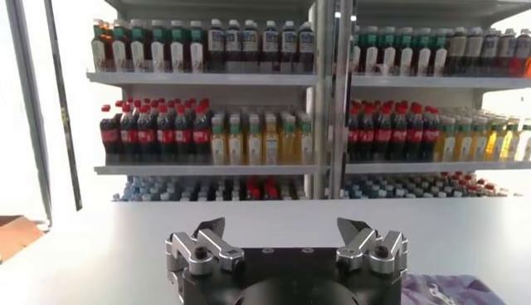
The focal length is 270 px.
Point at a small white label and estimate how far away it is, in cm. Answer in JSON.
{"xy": [177, 55], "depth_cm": 104.3}
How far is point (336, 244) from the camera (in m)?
0.435
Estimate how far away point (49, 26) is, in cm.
87.6
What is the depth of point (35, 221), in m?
1.826
